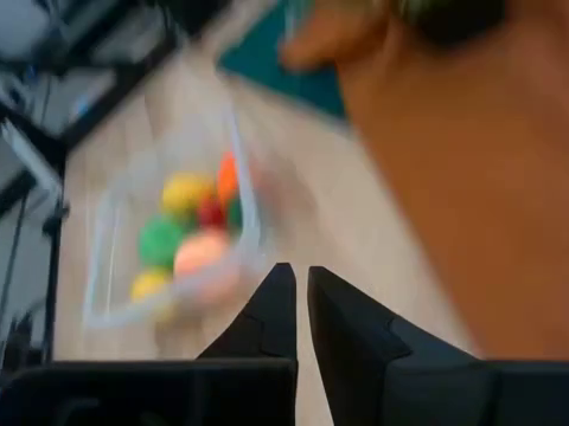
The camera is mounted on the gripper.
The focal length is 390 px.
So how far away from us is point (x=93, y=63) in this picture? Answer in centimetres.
Depth: 61.0 cm.
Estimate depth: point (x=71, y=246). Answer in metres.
Looks like 0.504 m.
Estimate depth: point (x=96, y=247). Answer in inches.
13.5 in.
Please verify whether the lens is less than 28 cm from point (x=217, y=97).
No.
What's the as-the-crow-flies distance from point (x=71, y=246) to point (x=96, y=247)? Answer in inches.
7.9 in
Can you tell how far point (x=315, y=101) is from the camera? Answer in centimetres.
I'd say 38.3 cm.
